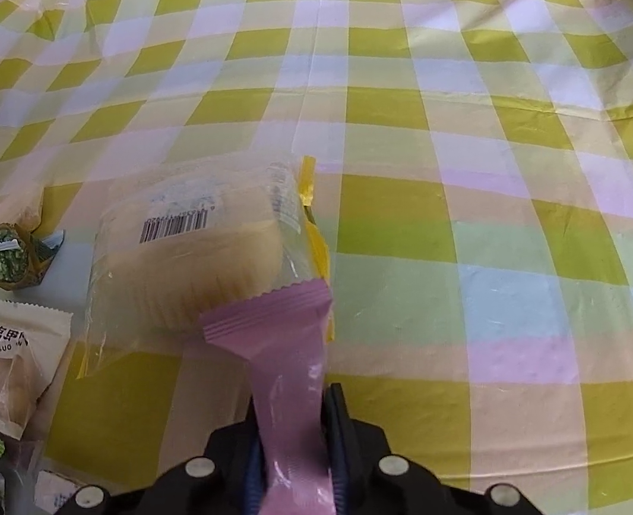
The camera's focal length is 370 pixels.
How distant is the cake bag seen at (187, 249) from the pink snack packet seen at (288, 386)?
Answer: 0.053 metres
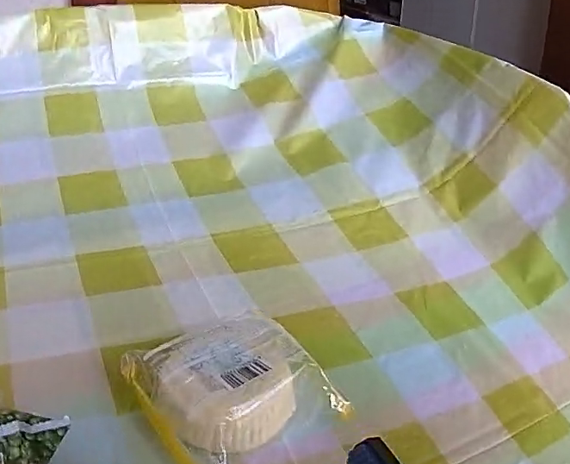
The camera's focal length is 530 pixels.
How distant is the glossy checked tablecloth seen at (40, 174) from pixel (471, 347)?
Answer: 0.402 metres
